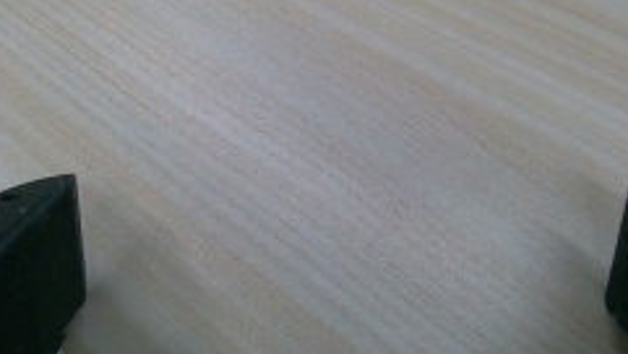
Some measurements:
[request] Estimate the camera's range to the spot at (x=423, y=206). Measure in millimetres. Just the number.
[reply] 108
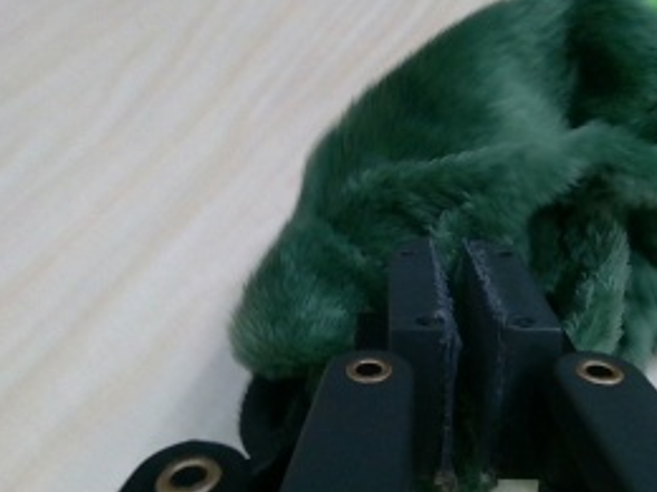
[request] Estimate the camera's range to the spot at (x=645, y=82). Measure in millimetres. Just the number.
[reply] 114
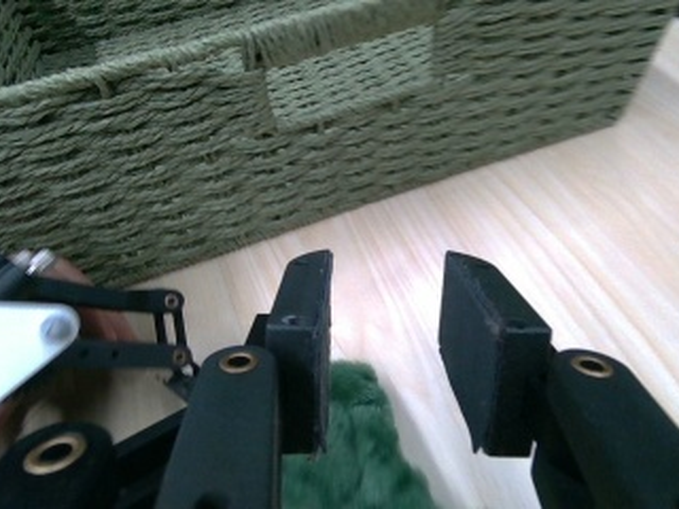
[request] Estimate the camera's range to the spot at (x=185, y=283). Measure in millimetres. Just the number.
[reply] 257
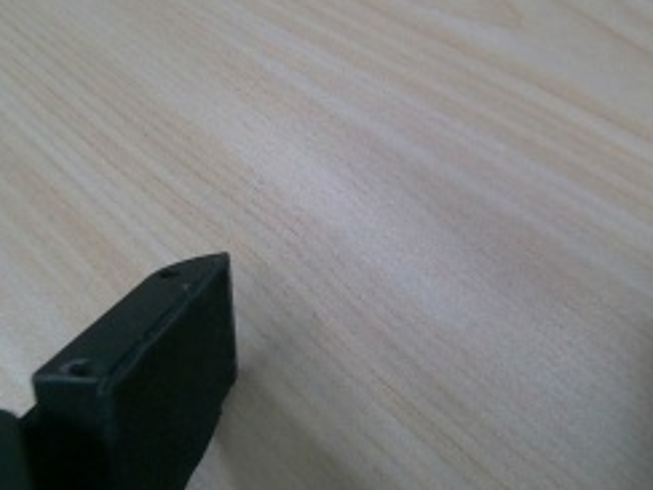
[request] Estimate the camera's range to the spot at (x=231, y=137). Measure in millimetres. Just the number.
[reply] 132
